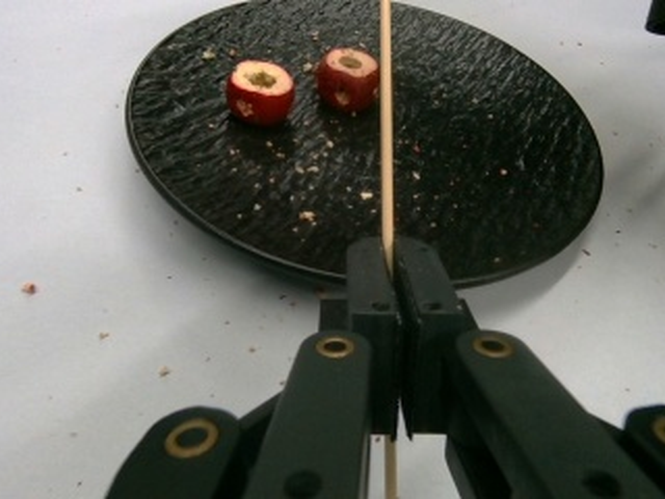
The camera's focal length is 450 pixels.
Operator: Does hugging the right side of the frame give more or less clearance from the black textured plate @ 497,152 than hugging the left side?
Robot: less
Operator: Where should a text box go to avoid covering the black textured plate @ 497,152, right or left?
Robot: left
